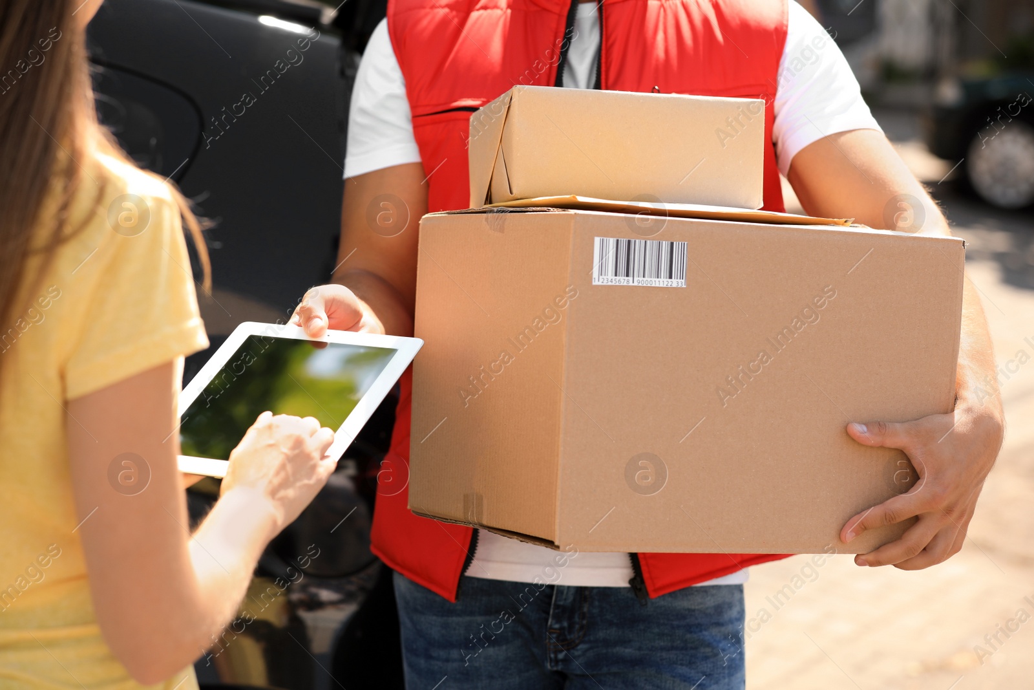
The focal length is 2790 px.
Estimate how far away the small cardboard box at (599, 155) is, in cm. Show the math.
Opposite edges: (468, 145), (762, 147)
Real size ≈ 34.2 cm
Size in pixels = √((762 − 468)² + (147 − 145)²) = 294 px
Distance = focal length × real size ÷ size in pixels = 2790 × 34.2 ÷ 294 = 324.6 cm
